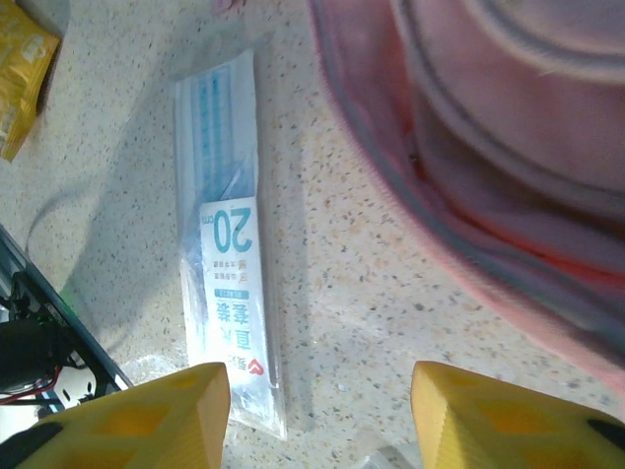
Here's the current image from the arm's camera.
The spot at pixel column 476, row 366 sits 15.9 centimeters from the camera.
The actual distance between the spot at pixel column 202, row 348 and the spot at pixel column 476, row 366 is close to 17.0 centimeters.
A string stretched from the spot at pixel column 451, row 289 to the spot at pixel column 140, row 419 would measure 13.1 centimeters.
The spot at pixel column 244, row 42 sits 22.5 centimeters from the camera.
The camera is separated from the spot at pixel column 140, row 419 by 7.1 centimeters.
